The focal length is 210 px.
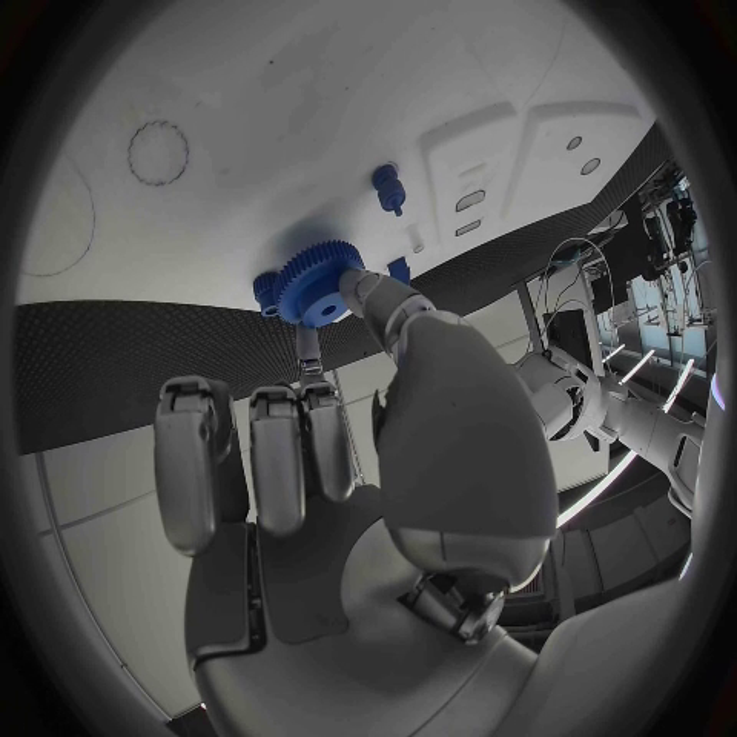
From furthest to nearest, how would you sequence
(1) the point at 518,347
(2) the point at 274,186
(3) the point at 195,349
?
1. (1) the point at 518,347
2. (3) the point at 195,349
3. (2) the point at 274,186

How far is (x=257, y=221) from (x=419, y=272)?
0.201 metres

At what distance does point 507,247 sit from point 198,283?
0.386m

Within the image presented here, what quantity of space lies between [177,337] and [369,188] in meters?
0.198

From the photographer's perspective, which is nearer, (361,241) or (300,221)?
(300,221)

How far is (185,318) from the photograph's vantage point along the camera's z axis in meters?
0.136

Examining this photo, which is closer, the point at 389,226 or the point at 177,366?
the point at 389,226

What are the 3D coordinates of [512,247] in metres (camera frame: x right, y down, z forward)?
(0.248, -0.160, 0.266)

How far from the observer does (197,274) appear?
0.098 meters

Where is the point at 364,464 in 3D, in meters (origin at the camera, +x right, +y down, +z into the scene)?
(0.021, 0.574, 1.481)

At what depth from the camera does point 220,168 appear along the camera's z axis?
55mm

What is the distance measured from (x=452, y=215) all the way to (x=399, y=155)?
2.81 inches

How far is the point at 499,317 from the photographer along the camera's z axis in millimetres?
1198

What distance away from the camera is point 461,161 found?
0.281ft

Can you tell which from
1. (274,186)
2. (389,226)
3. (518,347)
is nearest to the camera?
(274,186)

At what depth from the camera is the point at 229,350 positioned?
0.811 feet

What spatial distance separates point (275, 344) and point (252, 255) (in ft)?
0.712

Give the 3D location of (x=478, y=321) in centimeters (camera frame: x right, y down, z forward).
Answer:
(77.7, -25.1, 124.2)

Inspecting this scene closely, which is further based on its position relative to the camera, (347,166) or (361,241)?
(361,241)

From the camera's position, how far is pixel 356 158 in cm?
7.9

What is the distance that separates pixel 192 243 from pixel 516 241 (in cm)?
38.1

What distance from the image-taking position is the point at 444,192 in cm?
10.8

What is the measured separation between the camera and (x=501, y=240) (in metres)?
0.225
